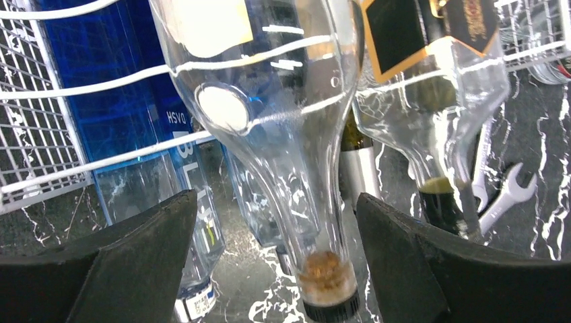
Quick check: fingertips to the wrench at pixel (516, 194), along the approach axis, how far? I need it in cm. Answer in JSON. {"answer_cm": 11.8}
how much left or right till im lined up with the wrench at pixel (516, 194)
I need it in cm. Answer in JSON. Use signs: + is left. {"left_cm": -29.6}
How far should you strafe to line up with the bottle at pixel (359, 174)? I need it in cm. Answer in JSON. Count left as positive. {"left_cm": -7.3}
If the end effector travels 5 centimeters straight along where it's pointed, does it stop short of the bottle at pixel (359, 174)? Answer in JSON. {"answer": true}
